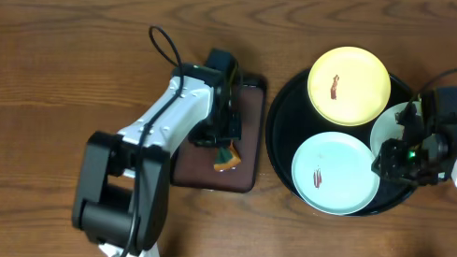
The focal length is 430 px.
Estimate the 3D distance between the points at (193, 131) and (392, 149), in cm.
36.7
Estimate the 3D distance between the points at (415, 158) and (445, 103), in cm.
10.4
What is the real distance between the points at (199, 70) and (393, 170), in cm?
36.4
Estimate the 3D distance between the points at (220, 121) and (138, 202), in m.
0.311
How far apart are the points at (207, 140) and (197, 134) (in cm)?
2.4
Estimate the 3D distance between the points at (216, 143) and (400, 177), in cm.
33.8
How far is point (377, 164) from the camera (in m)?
0.810
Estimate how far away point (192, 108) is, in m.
0.592
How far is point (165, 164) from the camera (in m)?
0.478
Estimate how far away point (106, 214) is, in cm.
48.4
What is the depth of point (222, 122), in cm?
77.4
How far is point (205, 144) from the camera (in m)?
0.817
